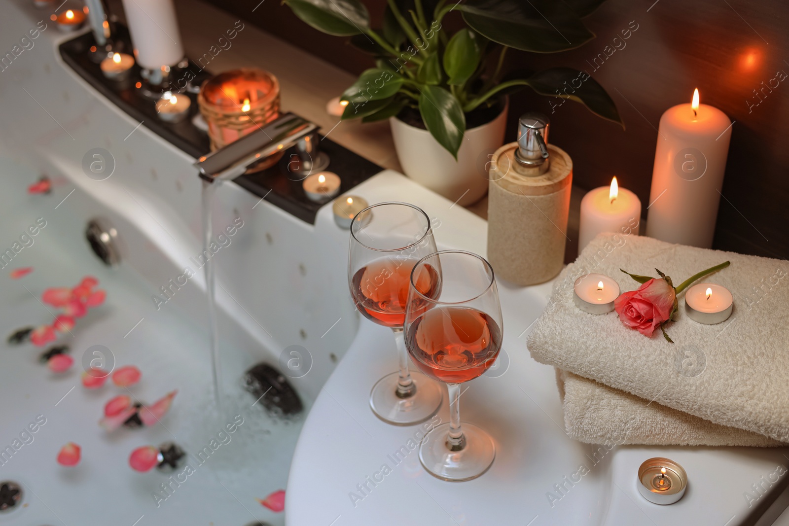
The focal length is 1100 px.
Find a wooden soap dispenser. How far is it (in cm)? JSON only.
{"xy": [528, 204], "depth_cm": 103.4}
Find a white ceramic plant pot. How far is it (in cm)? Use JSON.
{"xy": [443, 162], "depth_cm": 121.2}
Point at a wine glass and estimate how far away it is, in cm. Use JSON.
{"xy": [455, 352], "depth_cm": 90.9}
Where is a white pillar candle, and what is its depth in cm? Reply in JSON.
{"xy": [689, 173], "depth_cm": 104.8}
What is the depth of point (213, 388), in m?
1.408
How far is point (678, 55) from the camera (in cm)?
107.8
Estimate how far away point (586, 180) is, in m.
1.253
